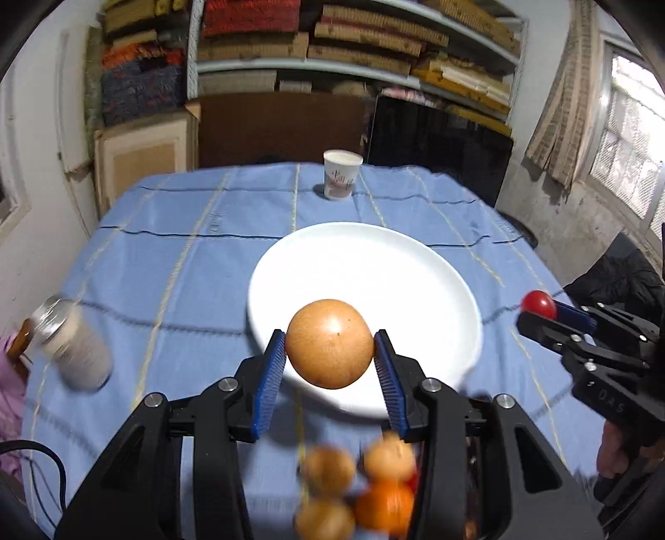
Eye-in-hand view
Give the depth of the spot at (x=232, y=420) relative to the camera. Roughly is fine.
6 cm from the camera.
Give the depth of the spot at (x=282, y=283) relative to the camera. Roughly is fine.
28 cm from the camera.
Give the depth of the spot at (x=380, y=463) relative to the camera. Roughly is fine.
15 cm from the camera.
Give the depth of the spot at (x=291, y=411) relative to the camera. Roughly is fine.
20 cm from the camera.
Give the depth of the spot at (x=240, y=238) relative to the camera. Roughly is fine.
36 cm from the camera.
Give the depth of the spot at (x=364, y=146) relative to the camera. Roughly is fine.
122 cm from the camera.
